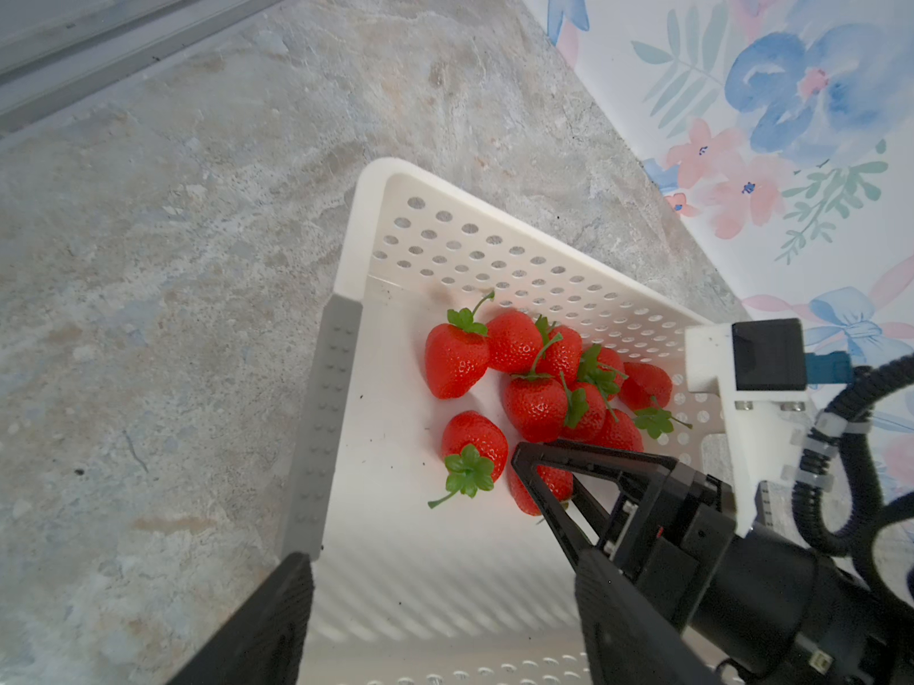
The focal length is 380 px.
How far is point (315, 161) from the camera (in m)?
0.237
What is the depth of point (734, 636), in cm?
15.4
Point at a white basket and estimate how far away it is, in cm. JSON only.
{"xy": [445, 588], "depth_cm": 21.5}
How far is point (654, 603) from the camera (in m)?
0.156
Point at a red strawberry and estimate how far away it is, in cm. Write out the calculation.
Position in the image: (457, 346)
Edges: (426, 342), (488, 346)
Size in the image = √((488 − 426)² + (346 − 342)²) = 62 px
Real size ≈ 3.6 cm
Distance from the camera = focal length × real size ÷ size in the image = 380 × 3.6 ÷ 62 = 22.1 cm
